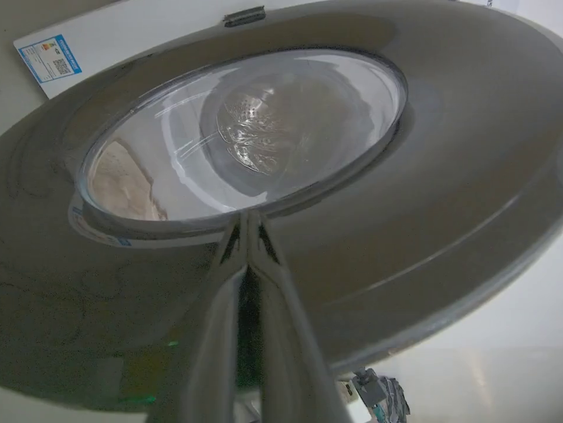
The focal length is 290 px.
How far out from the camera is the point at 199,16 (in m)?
0.438

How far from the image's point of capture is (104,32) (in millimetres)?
462

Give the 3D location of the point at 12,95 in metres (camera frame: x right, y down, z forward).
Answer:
(-0.501, -0.216, 0.469)

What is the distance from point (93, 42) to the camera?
47.2 centimetres

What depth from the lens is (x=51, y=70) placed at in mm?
504

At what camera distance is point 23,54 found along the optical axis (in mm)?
485

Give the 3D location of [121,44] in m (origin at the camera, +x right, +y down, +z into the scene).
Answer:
(-0.283, -0.296, 0.470)

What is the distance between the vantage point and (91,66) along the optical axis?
496 mm

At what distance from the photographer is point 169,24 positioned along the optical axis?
1.456 feet

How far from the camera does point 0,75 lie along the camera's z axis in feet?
1.470
